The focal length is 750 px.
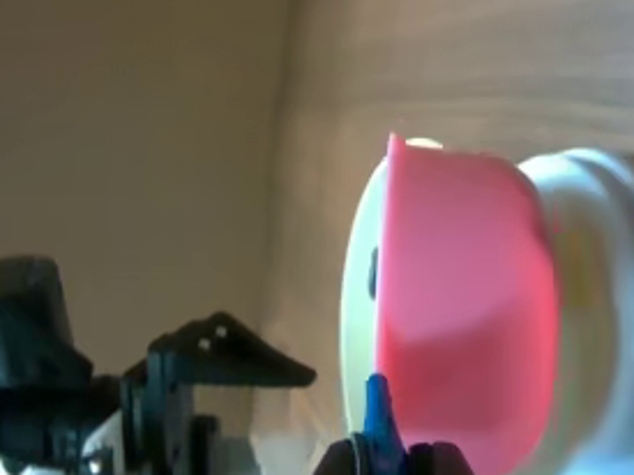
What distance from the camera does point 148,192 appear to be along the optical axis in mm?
1032

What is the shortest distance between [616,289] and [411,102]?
1.101 ft

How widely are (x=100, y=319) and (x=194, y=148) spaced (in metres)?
0.267

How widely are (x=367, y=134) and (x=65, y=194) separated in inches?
19.49

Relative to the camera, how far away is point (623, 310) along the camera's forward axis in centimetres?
27.4

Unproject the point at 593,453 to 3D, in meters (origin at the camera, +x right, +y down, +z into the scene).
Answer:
(0.111, 0.086, 0.293)

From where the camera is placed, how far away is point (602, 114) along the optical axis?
1.144 feet

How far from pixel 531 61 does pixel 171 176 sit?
69.5 cm

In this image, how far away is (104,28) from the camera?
97.0cm

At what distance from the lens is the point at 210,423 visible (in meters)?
0.471

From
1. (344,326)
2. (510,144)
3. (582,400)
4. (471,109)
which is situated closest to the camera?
(582,400)

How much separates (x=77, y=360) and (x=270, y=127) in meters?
0.633

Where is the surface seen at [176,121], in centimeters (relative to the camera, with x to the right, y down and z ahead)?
(-18.4, -15.6, 101.6)

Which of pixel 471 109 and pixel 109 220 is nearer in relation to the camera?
pixel 471 109

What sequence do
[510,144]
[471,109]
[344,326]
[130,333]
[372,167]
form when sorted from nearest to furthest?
1. [344,326]
2. [510,144]
3. [471,109]
4. [372,167]
5. [130,333]

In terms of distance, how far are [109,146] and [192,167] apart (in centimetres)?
10.9

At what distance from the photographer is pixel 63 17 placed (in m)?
0.957

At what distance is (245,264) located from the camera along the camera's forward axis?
1087 millimetres

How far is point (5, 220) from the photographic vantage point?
3.314 feet

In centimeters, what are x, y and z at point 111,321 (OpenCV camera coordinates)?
(-27.7, 11.4, 106.7)

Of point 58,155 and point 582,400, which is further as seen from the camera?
point 58,155

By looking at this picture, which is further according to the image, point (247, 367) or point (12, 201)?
point (12, 201)

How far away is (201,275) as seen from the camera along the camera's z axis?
1075 mm
